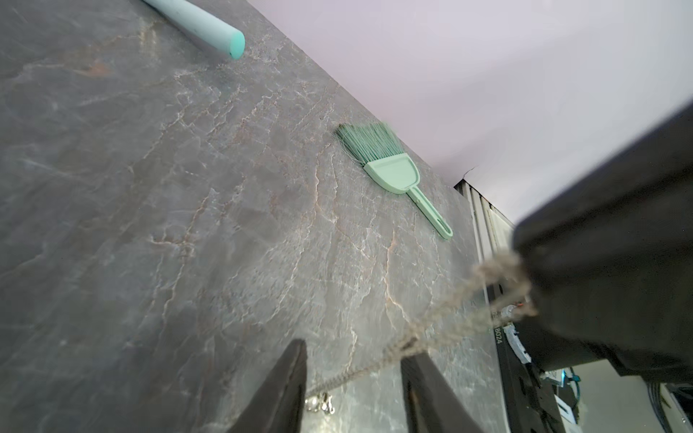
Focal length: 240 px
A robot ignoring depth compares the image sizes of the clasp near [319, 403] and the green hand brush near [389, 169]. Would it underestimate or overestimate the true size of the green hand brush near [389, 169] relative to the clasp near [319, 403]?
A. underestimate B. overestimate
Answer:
A
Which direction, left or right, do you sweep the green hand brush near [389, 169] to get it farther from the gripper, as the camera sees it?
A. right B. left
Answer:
A
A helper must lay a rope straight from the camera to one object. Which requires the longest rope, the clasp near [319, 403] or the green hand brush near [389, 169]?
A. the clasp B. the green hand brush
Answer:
B
